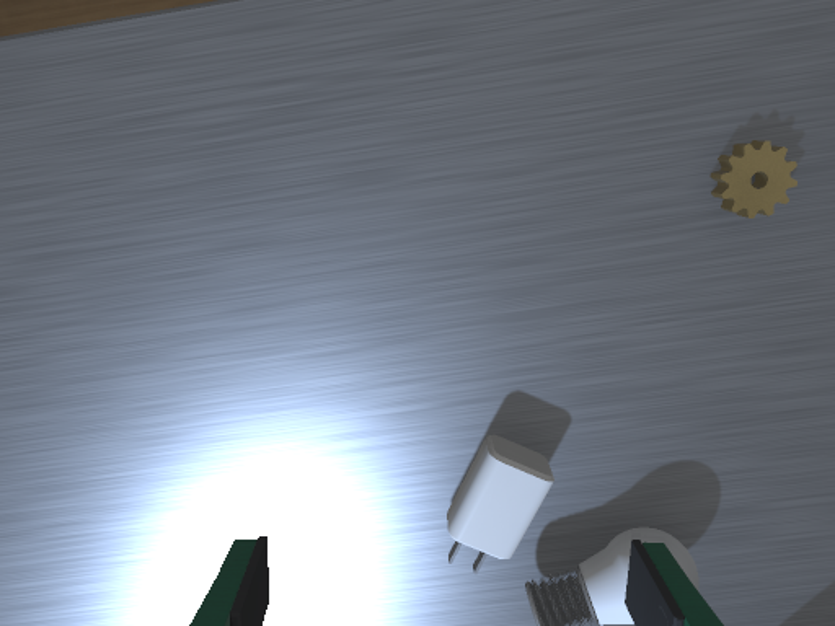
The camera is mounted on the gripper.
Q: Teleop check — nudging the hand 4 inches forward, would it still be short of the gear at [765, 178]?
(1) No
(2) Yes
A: 2
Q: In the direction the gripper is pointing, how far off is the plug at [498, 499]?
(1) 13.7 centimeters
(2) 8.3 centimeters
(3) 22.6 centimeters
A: 1
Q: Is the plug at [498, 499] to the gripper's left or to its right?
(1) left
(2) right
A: 2
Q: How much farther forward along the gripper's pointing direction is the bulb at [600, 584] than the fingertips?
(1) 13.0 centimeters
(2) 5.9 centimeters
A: 1
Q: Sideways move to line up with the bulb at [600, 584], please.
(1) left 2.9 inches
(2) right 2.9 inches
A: 2
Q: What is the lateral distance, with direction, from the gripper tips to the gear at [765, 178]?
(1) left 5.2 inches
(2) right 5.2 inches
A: 2
